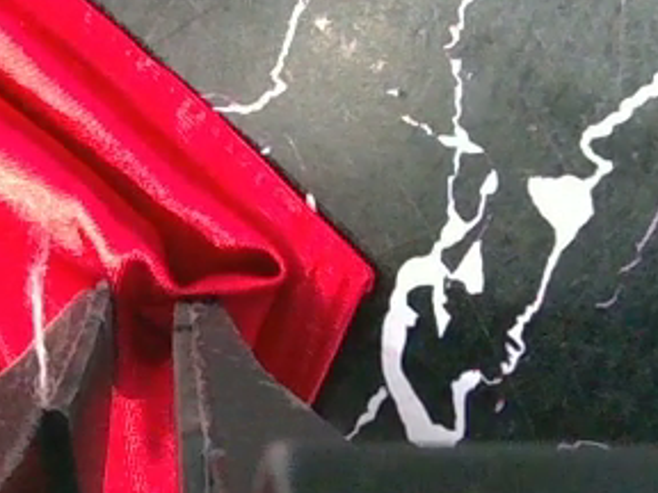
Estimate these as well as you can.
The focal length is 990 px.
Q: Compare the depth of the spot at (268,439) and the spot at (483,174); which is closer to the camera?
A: The spot at (268,439).
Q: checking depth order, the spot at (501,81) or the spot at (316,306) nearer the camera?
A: The spot at (501,81).
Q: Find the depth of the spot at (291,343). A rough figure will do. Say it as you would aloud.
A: One hundred forty-seven millimetres.
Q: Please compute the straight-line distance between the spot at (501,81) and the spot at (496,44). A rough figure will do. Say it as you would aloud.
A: Four millimetres.
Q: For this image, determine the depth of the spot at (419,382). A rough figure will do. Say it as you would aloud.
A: One hundred thirty-nine millimetres.
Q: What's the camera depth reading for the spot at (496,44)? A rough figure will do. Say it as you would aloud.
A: One hundred twenty-one millimetres.
